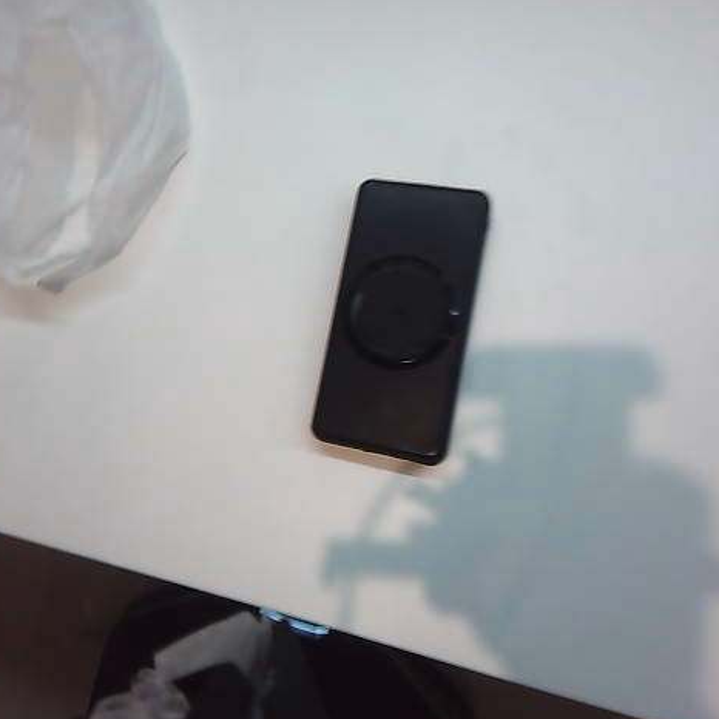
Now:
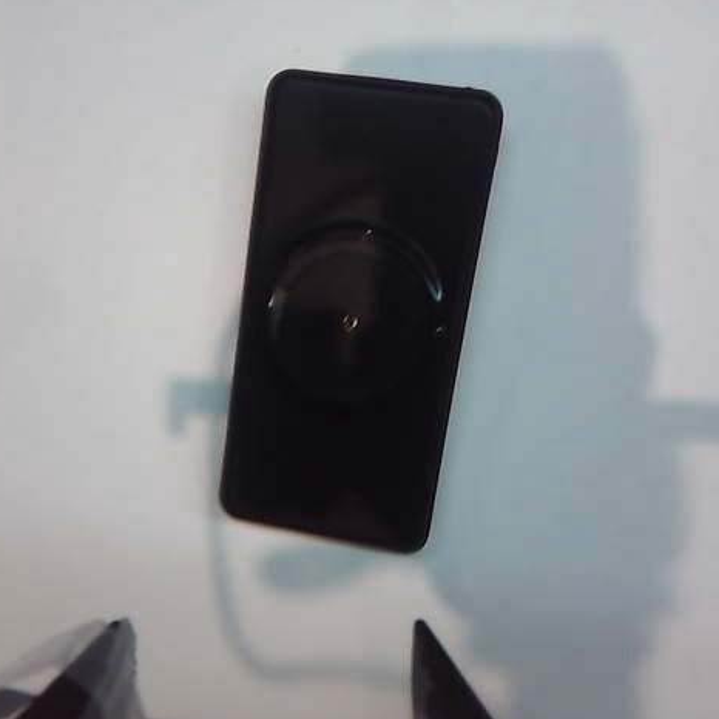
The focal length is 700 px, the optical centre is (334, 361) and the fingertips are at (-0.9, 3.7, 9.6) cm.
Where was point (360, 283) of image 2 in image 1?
[406, 287]
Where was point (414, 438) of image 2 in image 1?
[438, 384]
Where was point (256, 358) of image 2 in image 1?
[342, 333]
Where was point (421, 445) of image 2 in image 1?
[443, 388]
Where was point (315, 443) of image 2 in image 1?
[375, 386]
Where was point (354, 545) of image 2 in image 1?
[395, 461]
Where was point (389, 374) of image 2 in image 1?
[423, 340]
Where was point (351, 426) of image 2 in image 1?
[398, 375]
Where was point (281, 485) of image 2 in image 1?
[351, 413]
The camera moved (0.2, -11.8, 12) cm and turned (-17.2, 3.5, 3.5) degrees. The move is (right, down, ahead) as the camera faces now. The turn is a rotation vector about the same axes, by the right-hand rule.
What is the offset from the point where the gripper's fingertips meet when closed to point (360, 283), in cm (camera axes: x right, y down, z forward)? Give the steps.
Same point in image 1: (406, 287)
Lens distortion: small
With the camera's turn undone = (406, 287) rotated by (17.2, -3.5, -3.5) degrees = (355, 58)
Parallax in y = 58 - 283 = -225 px
Pixels from centre = 58 - 361 = -303 px
Depth = (focal length * move down - pixels from centre * move ahead) / parallax = (700 * (-11.8) - (-303) * 12) / (-225) = (-8260 - (-3636)) / (-225) = -4624 / (-225) = 20.6 cm
Right of the camera = (x - centre x) * depth / focal length = (360 - 334) * 20.6 / 700 = 0.8 cm
Down from the camera = (y - centre y) * depth / focal length = (283 - 361) * 20.6 / 700 = -2.3 cm
Offset = (right, down, depth) - fingertips = (0.8, -2.3, 20.6) - (-0.9, 3.7, 9.6) = (1.7, -6.0, 11.0) cm
Between the fingers? no
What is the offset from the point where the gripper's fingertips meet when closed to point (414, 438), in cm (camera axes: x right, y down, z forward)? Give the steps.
Same point in image 1: (438, 384)
Lens distortion: small
With the camera's turn undone = (438, 384) rotated by (17.2, -3.5, -3.5) degrees = (392, 165)
Parallax in y = 165 - 438 = -273 px
Pixels from centre = 165 - 361 = -196 px
Depth = (focal length * move down - pixels from centre * move ahead) / parallax = (700 * (-11.8) - (-196) * 12) / (-273) = (-8260 - (-2352)) / (-273) = -5908 / (-273) = 21.6 cm
Right of the camera = (x - centre x) * depth / focal length = (414 - 334) * 21.6 / 700 = 2.5 cm
Down from the camera = (y - centre y) * depth / focal length = (438 - 361) * 21.6 / 700 = 2.4 cm
Offset = (right, down, depth) - fingertips = (2.5, 2.4, 21.6) - (-0.9, 3.7, 9.6) = (3.4, -1.3, 12.0) cm
Between the fingers? no
